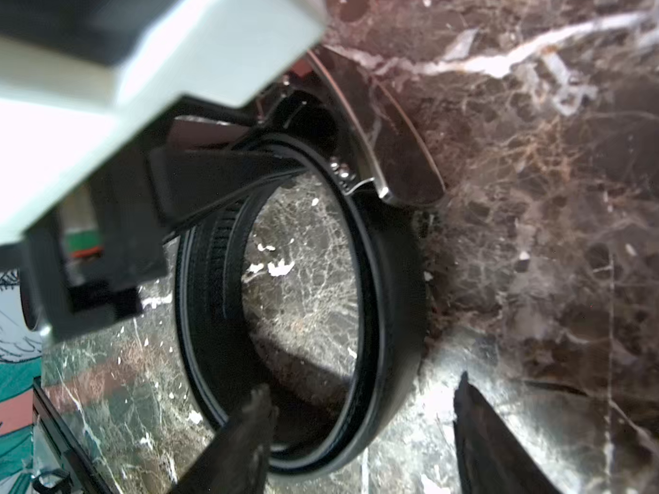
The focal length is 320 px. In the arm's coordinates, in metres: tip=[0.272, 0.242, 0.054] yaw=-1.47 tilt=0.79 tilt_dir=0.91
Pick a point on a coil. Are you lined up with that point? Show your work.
Coil: pixel (401, 298)
Where the gripper would land if it went straight down: (392, 376)
Gap right in the image ≈ 0.001 m
Gap up in the image ≈ 0.024 m
Image right, in the arm's axes = (cos(yaw), sin(yaw)) = (cos(-1.47), sin(-1.47)) = (0.101, -0.995)
Image up, in the arm's axes = (-sin(yaw), cos(yaw)) = (0.995, 0.101)
Move = gap right × image right + gap up × image up = 0.001 × (0.101, -0.995) + 0.024 × (0.995, 0.101) = (0.024, 0.001) m
Goal = tip + move = (0.272, 0.242) + (0.024, 0.001) = (0.296, 0.243) m
Length of the move = √(0.024² + 0.001²) = 0.024 m
Lined up (within 0.02 m)? 0.024 ≥ 0.02, so no
